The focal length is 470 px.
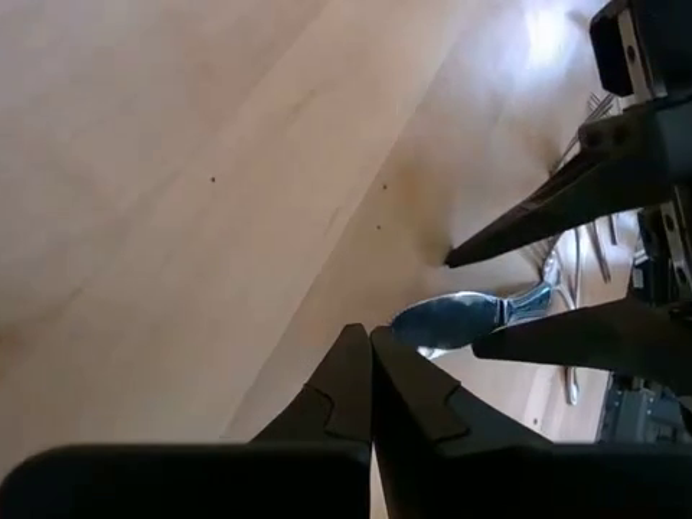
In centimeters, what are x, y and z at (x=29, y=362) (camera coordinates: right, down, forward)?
(-5.1, 1.7, 7.2)

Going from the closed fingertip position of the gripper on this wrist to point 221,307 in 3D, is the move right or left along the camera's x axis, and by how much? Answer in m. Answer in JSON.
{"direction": "left", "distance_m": 0.033}

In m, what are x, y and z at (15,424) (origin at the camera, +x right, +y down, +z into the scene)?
(-0.053, 0.026, 0.071)

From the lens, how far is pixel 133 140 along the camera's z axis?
0.083 metres

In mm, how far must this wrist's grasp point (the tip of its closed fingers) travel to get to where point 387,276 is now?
45

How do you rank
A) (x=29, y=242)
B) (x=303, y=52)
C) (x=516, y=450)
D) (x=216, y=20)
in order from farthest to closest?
1. (x=303, y=52)
2. (x=216, y=20)
3. (x=29, y=242)
4. (x=516, y=450)

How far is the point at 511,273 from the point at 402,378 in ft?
0.560

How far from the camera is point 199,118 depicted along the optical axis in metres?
0.093

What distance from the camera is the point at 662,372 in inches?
6.36

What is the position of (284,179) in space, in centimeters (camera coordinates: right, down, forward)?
(-1.5, -1.9, 11.3)

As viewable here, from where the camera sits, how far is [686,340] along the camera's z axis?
156 mm

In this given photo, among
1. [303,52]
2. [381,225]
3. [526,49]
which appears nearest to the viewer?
[303,52]

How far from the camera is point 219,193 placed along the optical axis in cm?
9.9

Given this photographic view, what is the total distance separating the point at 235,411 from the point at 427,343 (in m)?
0.072

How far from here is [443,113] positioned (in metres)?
0.173

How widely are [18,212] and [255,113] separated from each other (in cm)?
5.3

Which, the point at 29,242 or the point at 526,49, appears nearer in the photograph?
the point at 29,242

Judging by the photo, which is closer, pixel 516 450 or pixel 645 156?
pixel 516 450

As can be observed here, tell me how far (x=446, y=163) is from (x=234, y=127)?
0.100 metres

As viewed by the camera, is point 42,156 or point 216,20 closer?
point 42,156

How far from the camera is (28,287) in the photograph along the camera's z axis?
0.233 feet

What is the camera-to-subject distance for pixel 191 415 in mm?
97

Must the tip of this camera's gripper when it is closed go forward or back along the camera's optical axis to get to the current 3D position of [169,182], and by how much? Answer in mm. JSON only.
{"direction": "back", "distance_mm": 21}

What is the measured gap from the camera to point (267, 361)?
113 mm

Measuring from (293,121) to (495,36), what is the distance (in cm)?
13.5

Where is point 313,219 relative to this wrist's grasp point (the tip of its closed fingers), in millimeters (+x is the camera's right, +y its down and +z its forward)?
(-14, -31, 13)

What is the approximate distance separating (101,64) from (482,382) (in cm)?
19.2
